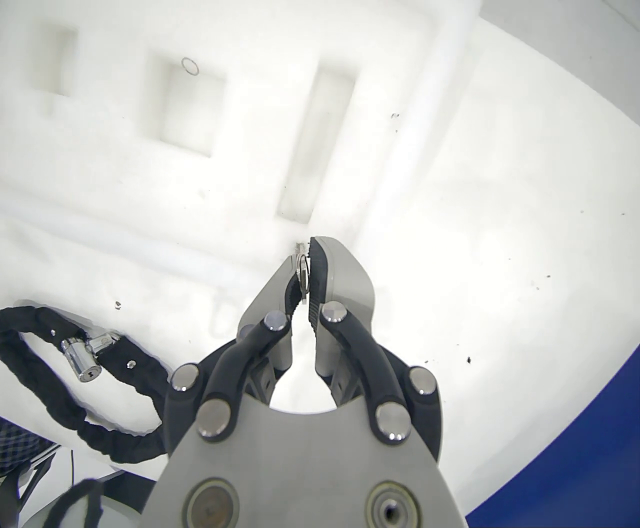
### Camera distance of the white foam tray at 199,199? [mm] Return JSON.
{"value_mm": 159}

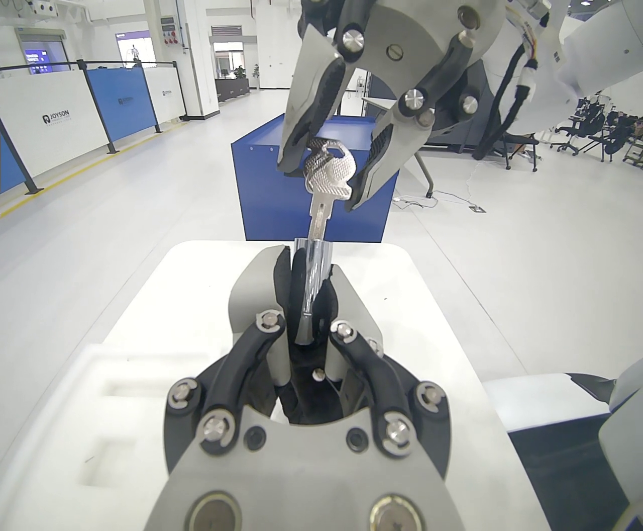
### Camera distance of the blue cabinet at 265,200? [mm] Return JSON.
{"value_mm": 637}

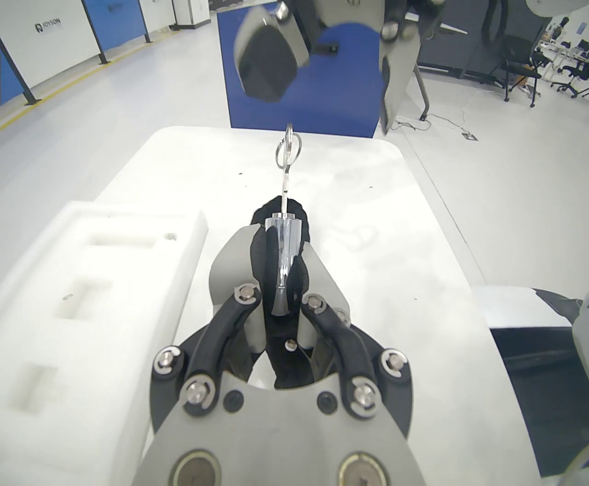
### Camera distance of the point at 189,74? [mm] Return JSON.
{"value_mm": 2647}

